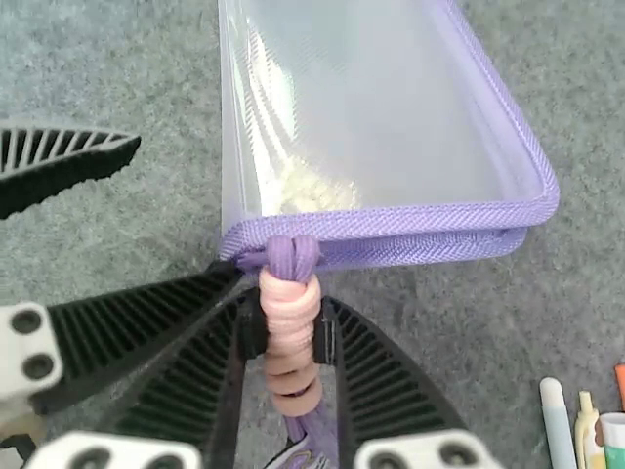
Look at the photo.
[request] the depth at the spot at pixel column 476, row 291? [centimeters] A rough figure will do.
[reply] Around 25 cm.
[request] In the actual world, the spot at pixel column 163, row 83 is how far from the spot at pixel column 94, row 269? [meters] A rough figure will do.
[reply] It comes to 0.11 m.
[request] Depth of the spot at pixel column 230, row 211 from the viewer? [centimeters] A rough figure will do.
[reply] The depth is 24 cm.
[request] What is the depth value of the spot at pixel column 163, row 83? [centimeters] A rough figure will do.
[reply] Looks like 25 cm.
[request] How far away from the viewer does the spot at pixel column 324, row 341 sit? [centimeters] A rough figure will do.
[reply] It's about 12 cm away.
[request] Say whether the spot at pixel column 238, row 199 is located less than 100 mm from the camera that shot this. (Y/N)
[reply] N
